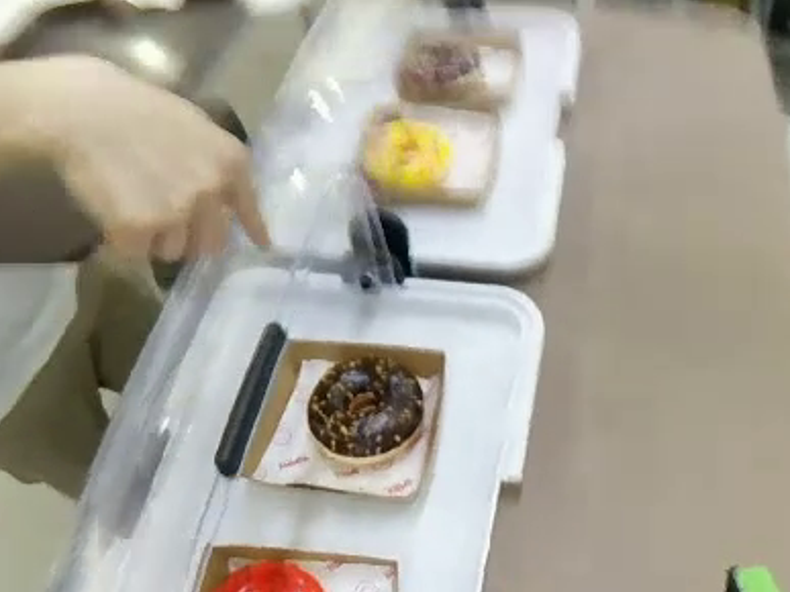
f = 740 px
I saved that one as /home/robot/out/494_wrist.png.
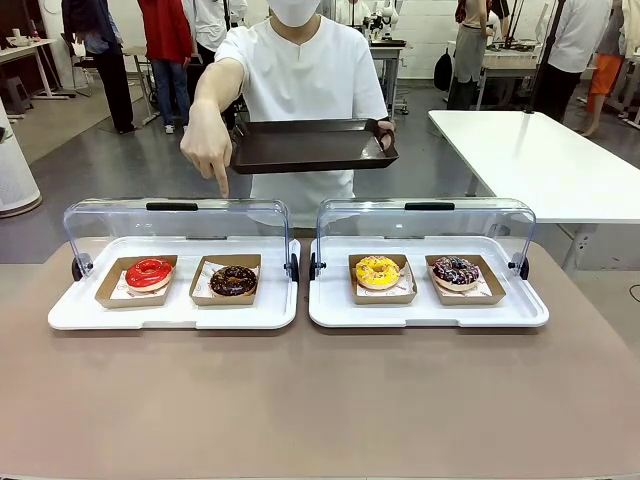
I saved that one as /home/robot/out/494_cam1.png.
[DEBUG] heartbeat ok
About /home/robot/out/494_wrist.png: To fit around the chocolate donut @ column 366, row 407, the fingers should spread 90mm.
